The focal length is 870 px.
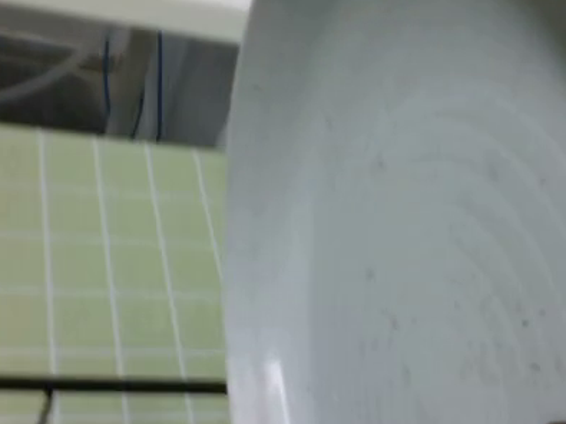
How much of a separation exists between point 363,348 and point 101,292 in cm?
37.6

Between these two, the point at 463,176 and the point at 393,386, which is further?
the point at 393,386

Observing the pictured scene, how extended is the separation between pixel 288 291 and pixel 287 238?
0.015m

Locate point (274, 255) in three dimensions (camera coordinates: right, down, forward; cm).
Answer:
(-0.2, 1.2, 23.8)

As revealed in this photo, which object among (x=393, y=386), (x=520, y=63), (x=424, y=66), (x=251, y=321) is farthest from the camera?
(x=251, y=321)

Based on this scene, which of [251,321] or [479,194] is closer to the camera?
[479,194]

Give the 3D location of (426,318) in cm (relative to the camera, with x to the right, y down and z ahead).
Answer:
(3.2, 2.4, 19.5)

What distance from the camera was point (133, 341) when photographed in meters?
0.551

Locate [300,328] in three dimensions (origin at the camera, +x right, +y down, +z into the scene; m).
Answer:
(0.005, 0.032, 0.238)

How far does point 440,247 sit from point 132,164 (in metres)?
0.499

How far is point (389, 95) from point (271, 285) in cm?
7.1

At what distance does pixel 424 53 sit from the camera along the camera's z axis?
0.179 m

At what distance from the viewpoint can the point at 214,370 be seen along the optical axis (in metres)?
0.555

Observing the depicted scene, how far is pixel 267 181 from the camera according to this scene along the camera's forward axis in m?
0.230

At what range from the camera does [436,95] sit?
179 mm

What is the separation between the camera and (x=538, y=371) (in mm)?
155

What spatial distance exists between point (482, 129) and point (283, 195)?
0.246 feet

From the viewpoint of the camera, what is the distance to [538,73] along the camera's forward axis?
151 mm

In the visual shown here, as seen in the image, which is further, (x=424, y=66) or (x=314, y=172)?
(x=314, y=172)

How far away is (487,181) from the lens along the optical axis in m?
0.169

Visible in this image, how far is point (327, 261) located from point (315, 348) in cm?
2.6

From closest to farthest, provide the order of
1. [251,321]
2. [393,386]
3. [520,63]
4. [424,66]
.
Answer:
[520,63]
[424,66]
[393,386]
[251,321]

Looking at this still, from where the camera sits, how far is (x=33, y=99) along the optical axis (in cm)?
163.2
